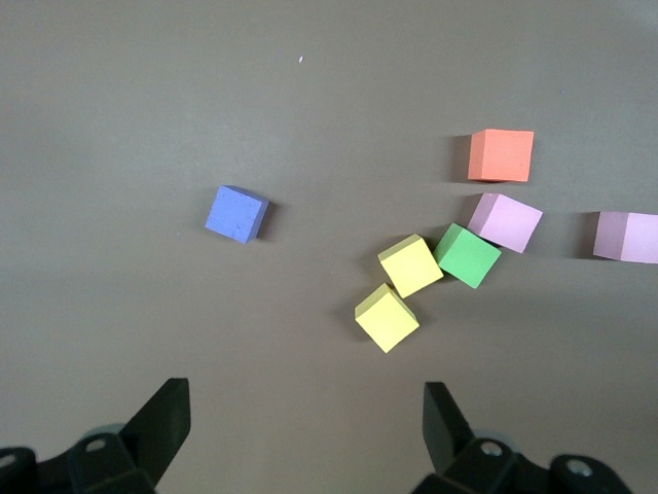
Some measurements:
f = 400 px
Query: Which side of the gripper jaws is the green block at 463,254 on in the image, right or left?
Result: right
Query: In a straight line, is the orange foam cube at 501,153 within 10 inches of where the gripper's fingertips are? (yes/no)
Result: no
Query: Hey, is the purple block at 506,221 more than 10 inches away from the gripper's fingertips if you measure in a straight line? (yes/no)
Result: yes
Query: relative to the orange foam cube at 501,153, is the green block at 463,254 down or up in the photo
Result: down
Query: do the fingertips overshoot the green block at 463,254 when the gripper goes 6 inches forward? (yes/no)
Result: no
